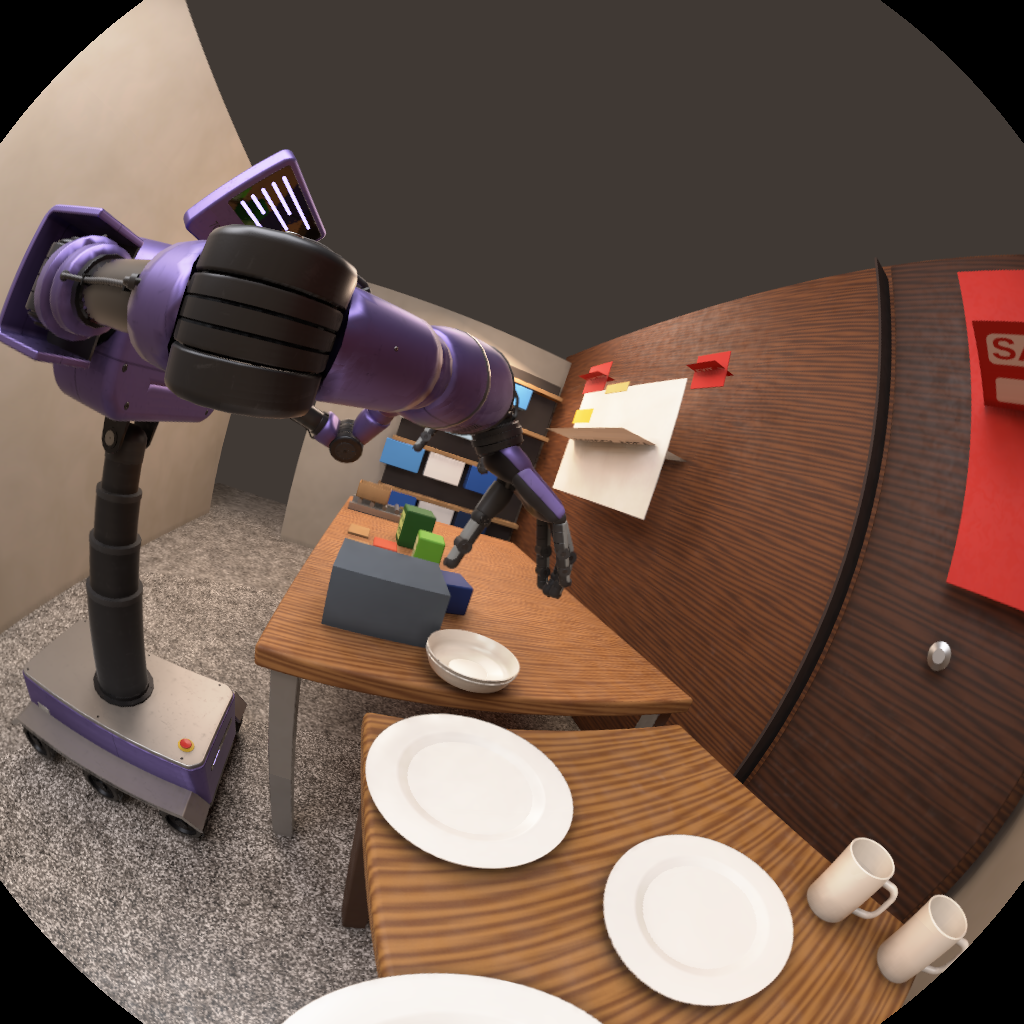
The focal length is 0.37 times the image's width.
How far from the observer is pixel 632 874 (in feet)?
0.873

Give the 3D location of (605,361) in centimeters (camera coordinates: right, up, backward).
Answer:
(73.2, 117.8, -275.7)

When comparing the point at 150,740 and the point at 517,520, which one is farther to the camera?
the point at 517,520

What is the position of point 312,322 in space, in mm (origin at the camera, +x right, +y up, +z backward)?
(-118, 112, -184)

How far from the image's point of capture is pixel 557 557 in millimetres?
674

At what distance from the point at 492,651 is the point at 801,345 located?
163.4cm

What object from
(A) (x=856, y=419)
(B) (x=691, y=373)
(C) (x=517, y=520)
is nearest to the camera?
(A) (x=856, y=419)

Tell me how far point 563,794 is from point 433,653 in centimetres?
42.7

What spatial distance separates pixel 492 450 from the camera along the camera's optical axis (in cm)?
62.2

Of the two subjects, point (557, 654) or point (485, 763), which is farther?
point (557, 654)

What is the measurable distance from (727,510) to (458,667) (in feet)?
4.072

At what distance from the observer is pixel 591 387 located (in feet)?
7.841

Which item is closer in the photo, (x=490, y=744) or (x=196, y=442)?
(x=490, y=744)

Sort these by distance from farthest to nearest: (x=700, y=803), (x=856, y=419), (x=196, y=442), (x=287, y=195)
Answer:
1. (x=196, y=442)
2. (x=856, y=419)
3. (x=287, y=195)
4. (x=700, y=803)

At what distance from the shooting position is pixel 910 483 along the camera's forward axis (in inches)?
24.18

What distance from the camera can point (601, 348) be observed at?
2879mm

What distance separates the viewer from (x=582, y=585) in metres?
2.240

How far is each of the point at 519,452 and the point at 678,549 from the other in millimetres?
1258

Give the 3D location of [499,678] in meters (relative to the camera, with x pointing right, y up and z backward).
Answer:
(-0.026, -0.347, -0.742)

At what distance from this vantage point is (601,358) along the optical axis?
2.833 metres

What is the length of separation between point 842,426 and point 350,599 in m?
1.585

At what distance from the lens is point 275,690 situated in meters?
0.601

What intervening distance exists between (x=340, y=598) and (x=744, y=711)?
4.320ft
